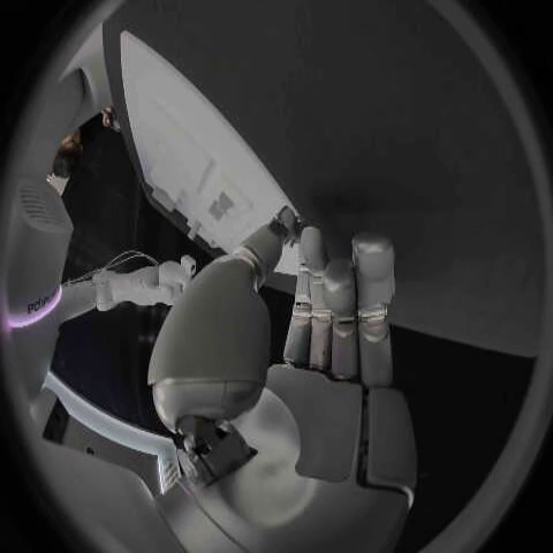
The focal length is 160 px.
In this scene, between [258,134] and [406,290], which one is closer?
[258,134]

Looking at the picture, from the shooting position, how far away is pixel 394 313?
237mm

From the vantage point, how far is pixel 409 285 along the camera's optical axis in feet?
0.513

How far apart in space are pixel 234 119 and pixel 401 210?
0.509ft

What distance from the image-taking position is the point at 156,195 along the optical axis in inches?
10.68

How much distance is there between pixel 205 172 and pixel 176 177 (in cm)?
8.6

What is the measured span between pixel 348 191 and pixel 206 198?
21.5cm

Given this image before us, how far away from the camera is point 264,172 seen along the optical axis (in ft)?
0.466

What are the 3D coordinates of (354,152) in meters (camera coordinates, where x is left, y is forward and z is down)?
(-0.054, 0.090, -0.071)

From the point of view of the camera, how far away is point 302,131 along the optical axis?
96 mm

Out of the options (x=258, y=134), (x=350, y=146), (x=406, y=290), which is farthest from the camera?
(x=406, y=290)

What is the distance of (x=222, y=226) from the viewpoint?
1.008 feet

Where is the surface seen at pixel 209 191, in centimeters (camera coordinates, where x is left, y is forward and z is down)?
(10.4, 20.8, -10.3)

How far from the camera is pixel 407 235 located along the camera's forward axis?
113 millimetres

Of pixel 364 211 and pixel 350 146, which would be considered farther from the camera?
pixel 364 211

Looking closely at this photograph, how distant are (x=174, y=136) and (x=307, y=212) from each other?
0.179 metres

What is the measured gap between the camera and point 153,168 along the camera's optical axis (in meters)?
0.215

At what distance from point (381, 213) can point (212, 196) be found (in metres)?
0.219

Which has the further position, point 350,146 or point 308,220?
point 308,220

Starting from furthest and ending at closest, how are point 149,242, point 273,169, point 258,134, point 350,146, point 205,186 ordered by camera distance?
point 149,242
point 205,186
point 273,169
point 258,134
point 350,146

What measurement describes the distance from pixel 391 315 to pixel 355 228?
20.4 cm

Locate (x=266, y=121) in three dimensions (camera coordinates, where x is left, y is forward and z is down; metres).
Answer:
(0.009, 0.100, -0.099)

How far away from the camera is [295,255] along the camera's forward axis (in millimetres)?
257
